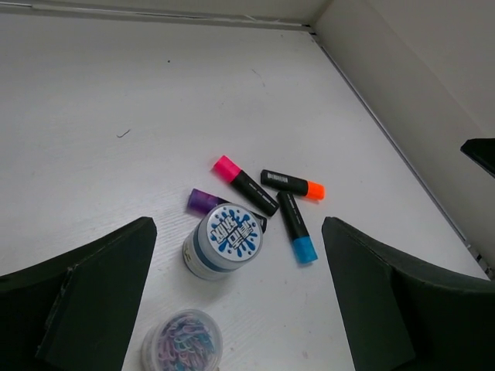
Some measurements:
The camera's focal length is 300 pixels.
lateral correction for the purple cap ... left
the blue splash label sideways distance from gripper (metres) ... left by 0.009
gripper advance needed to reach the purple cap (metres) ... 0.134
